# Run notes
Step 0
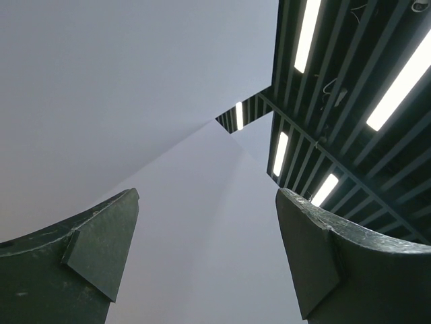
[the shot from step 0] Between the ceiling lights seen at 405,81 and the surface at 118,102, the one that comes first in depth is the surface at 118,102.
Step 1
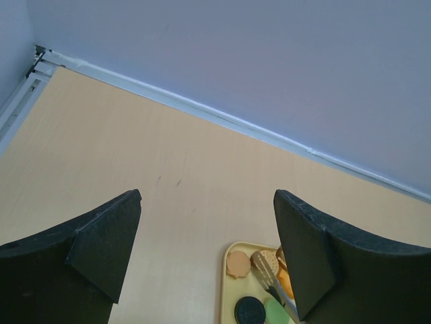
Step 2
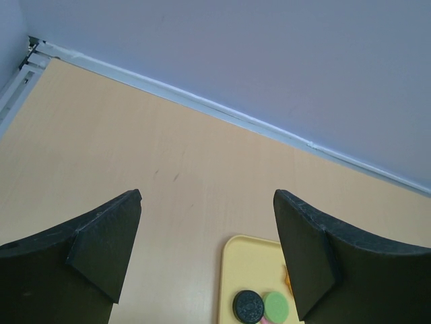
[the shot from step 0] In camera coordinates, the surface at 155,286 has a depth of 792 mm.
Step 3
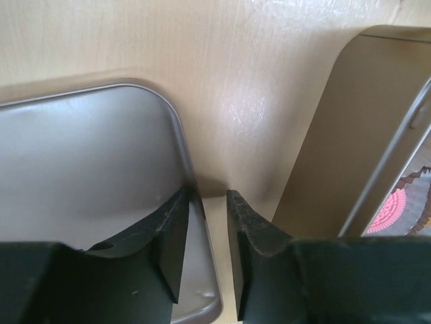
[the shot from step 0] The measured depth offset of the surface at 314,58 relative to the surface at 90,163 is 1348 mm.
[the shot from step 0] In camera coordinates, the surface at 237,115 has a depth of 3918 mm.
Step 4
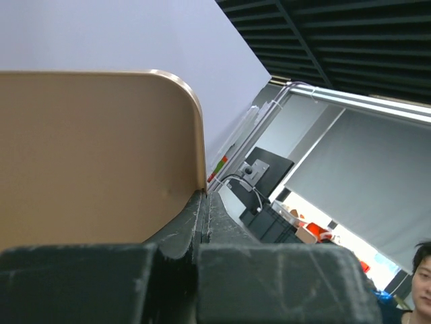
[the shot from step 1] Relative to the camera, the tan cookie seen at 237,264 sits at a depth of 418 mm.
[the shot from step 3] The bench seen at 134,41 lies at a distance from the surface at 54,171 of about 74 mm.
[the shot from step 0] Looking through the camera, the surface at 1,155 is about 607 mm away.
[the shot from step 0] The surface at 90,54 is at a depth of 560 mm.
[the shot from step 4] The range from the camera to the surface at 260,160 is 1028 mm.
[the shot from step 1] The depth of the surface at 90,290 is 93 mm.
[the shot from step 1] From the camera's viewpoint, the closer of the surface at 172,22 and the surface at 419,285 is the surface at 419,285.
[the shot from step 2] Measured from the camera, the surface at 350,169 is 655 mm away.
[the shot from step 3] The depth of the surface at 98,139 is 125 mm.
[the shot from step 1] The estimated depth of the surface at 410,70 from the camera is 449 mm.
